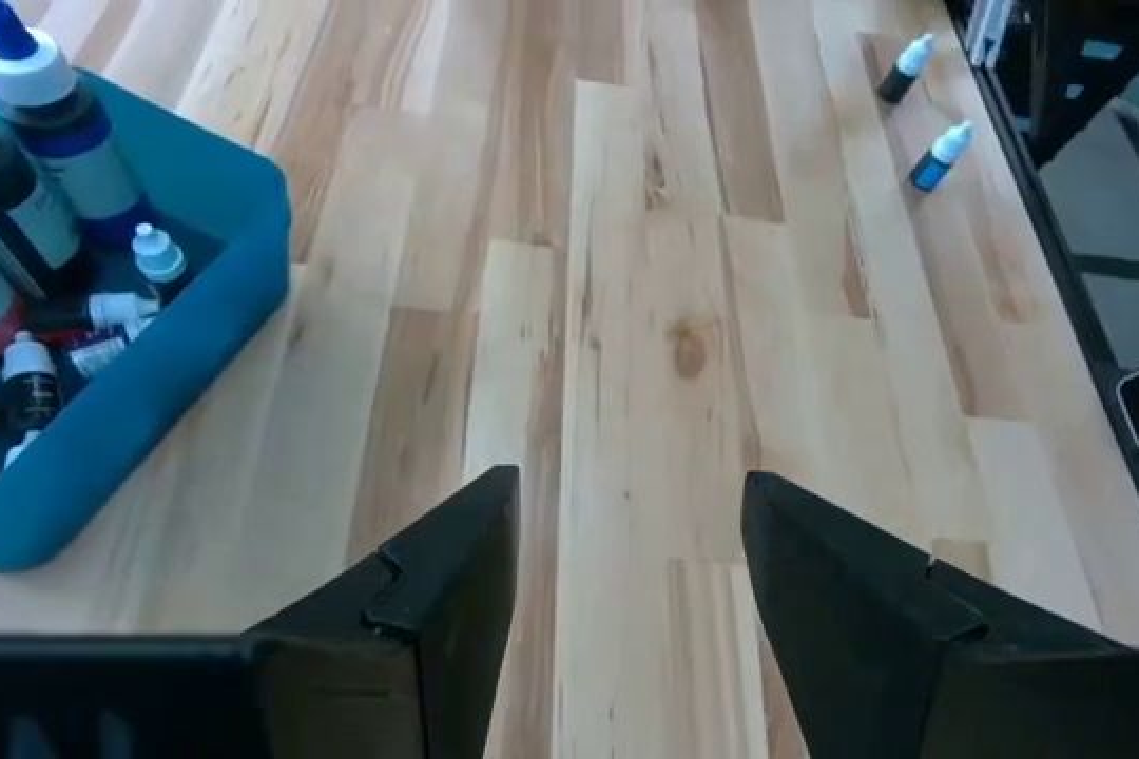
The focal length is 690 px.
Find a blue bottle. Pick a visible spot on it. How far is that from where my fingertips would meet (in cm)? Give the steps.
Where the fingertips would meet: at (646, 506), depth: about 11.0 cm
Blue bottle: at (51, 108), depth: about 26.3 cm
Forward = object depth - fingertip depth = 26.3 - 11.0 = 15.3 cm
Right of the fingertips: about -21.7 cm
Down from the fingertips: about -12.8 cm
Straight-line distance = sqrt(forward^2 + right^2 + down^2) = sqrt(15.3^2 + (-21.7)^2 + (-12.8)^2) = 29.5 cm
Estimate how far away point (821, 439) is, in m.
0.357
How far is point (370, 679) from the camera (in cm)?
4.3
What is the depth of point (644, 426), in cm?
34.1
